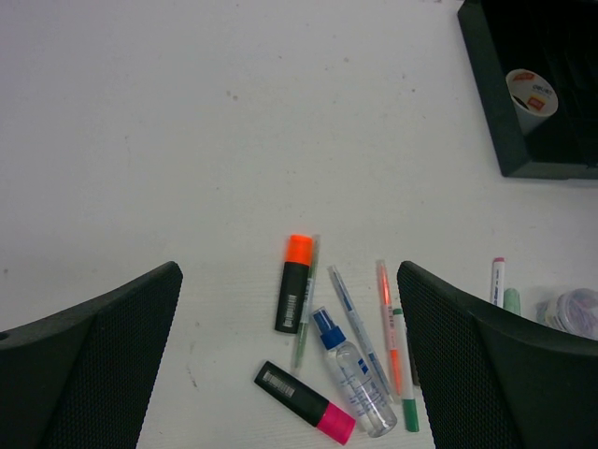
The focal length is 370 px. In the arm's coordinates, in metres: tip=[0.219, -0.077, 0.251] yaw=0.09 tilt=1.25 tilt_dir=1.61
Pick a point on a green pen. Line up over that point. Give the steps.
Green pen: at (304, 323)
Going straight down, the gripper lands at: (254, 345)
Gap right in the picture ≈ 0.049 m
Gap up in the picture ≈ 0.022 m
Picture right, in the arm's axes = (cos(yaw), sin(yaw)) = (cos(0.09), sin(0.09)) = (0.996, 0.090)
Picture up, in the arm's axes = (-sin(yaw), cos(yaw)) = (-0.090, 0.996)
Move = gap right × picture right + gap up × picture up = 0.049 × (0.996, 0.090) + 0.022 × (-0.090, 0.996) = (0.047, 0.026) m
Target = tip + move = (0.219, -0.077) + (0.047, 0.026) = (0.266, -0.051) m
Distance to move = √(0.047² + 0.026²) = 0.054 m
Already lined up (within 0.02 m)? 0.054 ≥ 0.02, so no
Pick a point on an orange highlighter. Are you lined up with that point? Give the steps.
Orange highlighter: at (383, 278)
Going straight down, the gripper lands at: (254, 345)
Gap right in the picture ≈ 0.140 m
Gap up in the picture ≈ 0.074 m
Picture right, in the arm's axes = (cos(yaw), sin(yaw)) = (cos(0.09), sin(0.09)) = (0.996, 0.090)
Picture up, in the arm's axes = (-sin(yaw), cos(yaw)) = (-0.090, 0.996)
Move = gap right × picture right + gap up × picture up = 0.140 × (0.996, 0.090) + 0.074 × (-0.090, 0.996) = (0.133, 0.086) m
Target = tip + move = (0.219, -0.077) + (0.133, 0.086) = (0.352, 0.009) m
Distance to move = √(0.133² + 0.086²) = 0.158 m
Lined up (within 0.02 m)? 0.158 ≥ 0.02, so no
